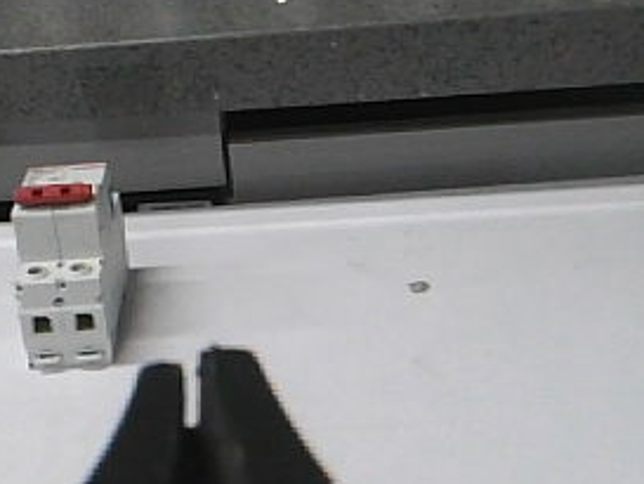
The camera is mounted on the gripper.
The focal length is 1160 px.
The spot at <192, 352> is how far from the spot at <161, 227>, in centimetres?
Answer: 11.4 centimetres
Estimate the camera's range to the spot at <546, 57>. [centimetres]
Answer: 54.5 centimetres
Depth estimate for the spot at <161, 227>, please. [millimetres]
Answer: 581 millimetres
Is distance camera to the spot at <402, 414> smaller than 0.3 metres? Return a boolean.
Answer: false
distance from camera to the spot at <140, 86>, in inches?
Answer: 21.4 inches
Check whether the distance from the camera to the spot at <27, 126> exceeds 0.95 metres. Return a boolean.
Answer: false
